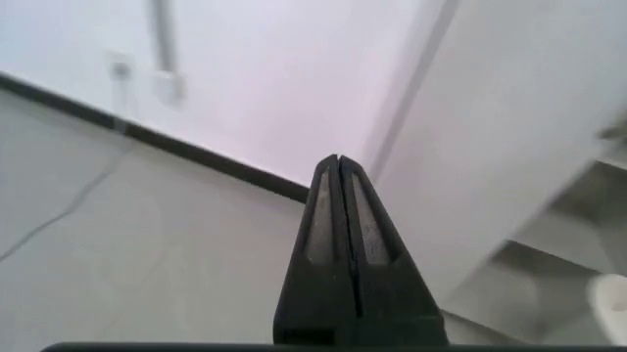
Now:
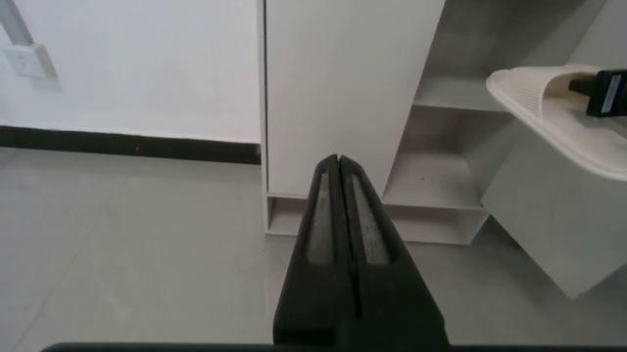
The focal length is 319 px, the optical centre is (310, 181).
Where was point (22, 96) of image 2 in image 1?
[152, 105]
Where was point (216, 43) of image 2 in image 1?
[321, 110]
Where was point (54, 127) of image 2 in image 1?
[167, 134]
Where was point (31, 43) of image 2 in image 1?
[172, 70]
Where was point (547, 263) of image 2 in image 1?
out of view
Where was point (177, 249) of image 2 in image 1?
[240, 277]
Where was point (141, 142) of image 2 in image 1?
[231, 165]
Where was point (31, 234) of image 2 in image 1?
[132, 225]
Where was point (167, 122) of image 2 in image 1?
[258, 156]
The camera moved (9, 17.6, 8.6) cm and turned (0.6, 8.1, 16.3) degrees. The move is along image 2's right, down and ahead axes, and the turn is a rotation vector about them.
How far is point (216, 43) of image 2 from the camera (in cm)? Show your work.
In image 1: (321, 110)
Lens distortion: small
Corrected for the turn = (321, 110) rotated by (-0.6, -8.1, -16.3) degrees = (256, 119)
Shift in y = 119 - 43 = 76 px
Pixels from centre = 119 - 181 = -62 px
Depth = (focal length × move down - pixels from centre × move ahead) / shift = (319 × 17.6 - (-62) × 8.6) / 76 = (5614.4 - (-533.2)) / 76 = 6147.6 / 76 = 80.9 cm
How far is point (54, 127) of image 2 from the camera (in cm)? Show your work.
In image 1: (167, 134)
Lens distortion: small
Corrected for the turn = (167, 134) rotated by (-0.6, -8.1, -16.3) degrees = (102, 186)
Shift in y = 186 - 127 = 59 px
Pixels from centre = 186 - 181 = 5 px
Depth = (focal length × move down - pixels from centre × move ahead) / shift = (319 × 17.6 - 5 × 8.6) / 59 = (5614.4 - 43) / 59 = 5571.4 / 59 = 94.4 cm
